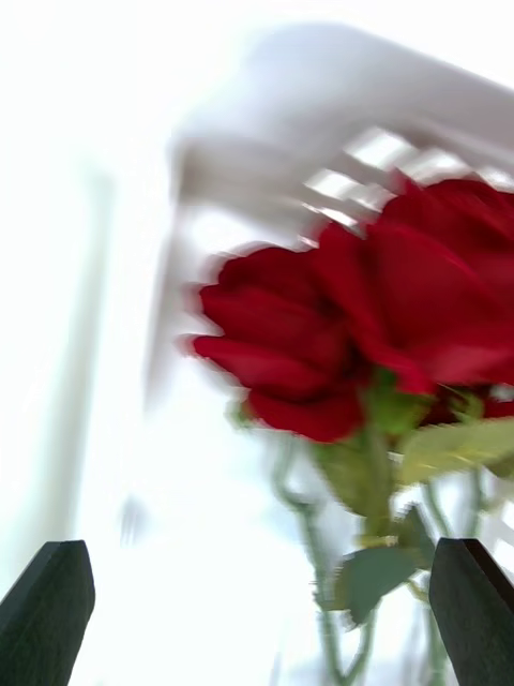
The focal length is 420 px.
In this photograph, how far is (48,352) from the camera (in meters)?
0.198

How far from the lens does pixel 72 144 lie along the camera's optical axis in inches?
7.50

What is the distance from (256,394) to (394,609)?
196 mm

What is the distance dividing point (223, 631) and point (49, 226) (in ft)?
0.765

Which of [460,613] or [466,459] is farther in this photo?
[466,459]

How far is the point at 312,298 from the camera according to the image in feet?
0.527

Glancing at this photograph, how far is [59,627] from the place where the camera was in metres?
0.086

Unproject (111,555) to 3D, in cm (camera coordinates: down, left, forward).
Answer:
(10.9, 7.2, 21.6)

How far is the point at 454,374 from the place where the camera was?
0.477ft

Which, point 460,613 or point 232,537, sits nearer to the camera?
point 460,613

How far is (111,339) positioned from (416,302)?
0.139 meters

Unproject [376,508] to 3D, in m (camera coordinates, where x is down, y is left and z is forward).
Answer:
(0.071, -0.054, 0.180)

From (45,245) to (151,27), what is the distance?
113 millimetres

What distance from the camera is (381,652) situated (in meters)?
0.264

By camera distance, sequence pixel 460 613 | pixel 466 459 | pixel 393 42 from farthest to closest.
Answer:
pixel 393 42 > pixel 466 459 > pixel 460 613

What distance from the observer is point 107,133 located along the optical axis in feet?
0.636

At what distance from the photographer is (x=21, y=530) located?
20.4 cm

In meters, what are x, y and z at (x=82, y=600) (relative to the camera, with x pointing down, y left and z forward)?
(0.061, 0.040, 0.099)

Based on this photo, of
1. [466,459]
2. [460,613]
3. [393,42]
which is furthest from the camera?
[393,42]

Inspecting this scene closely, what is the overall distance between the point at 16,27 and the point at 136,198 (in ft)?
0.277

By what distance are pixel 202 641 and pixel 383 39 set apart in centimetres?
34.4

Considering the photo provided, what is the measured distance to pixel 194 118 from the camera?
0.203 m

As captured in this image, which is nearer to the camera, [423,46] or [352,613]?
[352,613]
